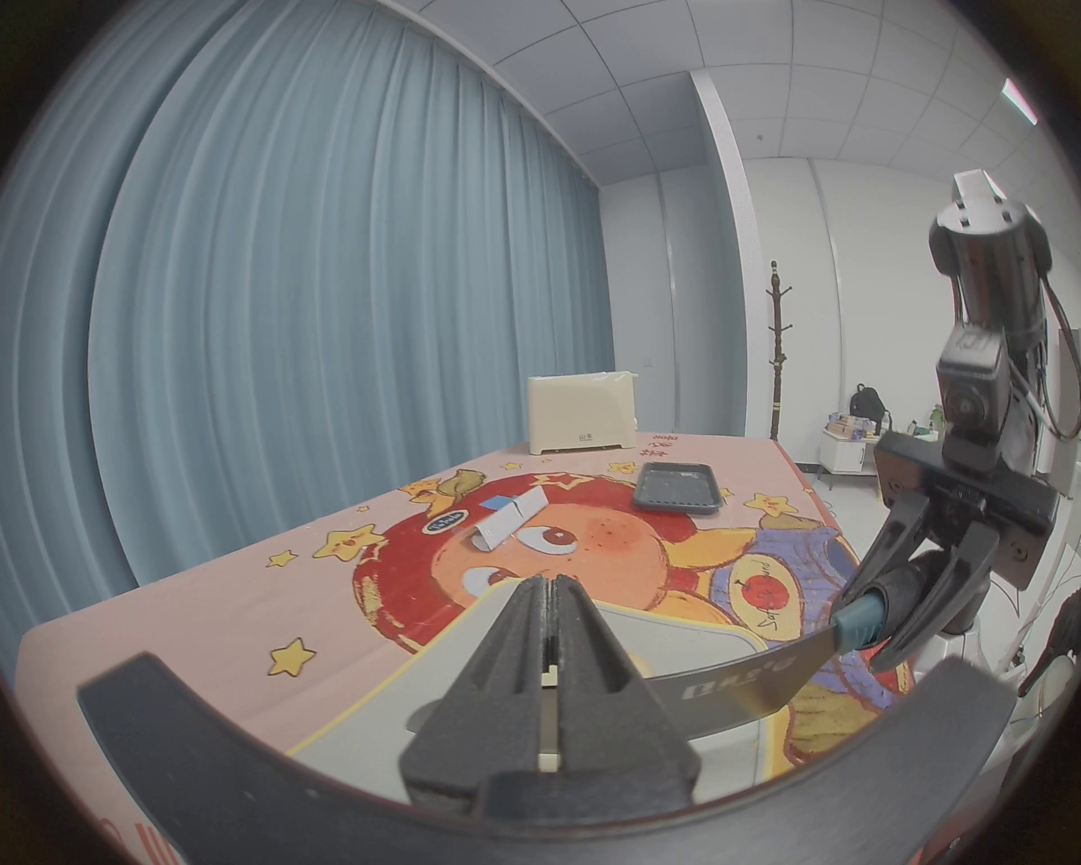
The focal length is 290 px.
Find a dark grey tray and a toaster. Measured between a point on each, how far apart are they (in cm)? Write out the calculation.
Dark grey tray: pixel (684, 487), depth ≈ 35.1 cm
Toaster: pixel (587, 410), depth ≈ 56.9 cm
Gap across the image ≈ 14.9 cm
Depth gap = 56.9 - 35.1 = 21.8 cm
Distance = √(gap across the image² + depth gap²) = √(14.9² + 21.8²) = 26.4 cm
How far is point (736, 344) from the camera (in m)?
1.611
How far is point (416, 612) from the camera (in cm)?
18.2
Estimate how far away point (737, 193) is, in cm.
110.0
